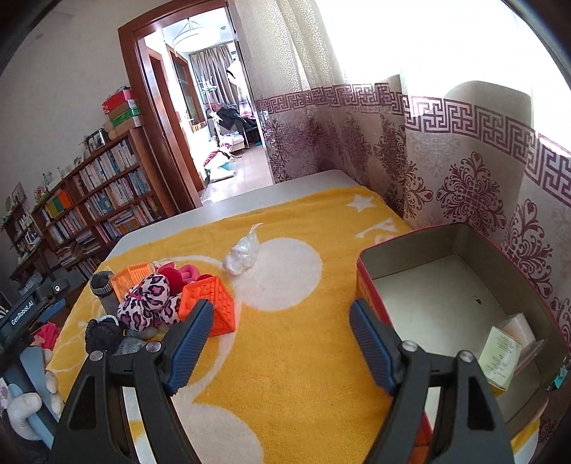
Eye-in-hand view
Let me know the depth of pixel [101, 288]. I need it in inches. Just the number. 9.6
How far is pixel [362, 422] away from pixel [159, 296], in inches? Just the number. 10.2
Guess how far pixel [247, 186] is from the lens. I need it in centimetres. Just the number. 265.9
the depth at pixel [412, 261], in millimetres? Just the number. 248
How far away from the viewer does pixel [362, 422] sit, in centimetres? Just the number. 13.2
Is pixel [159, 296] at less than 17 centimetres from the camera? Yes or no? no
